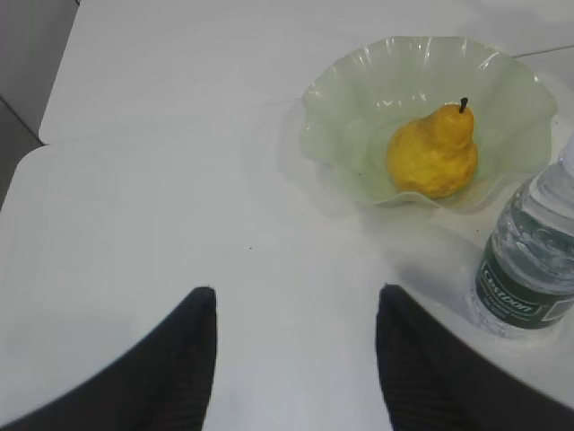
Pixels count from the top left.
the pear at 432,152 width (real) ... 70 mm
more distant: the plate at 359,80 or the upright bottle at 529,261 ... the plate
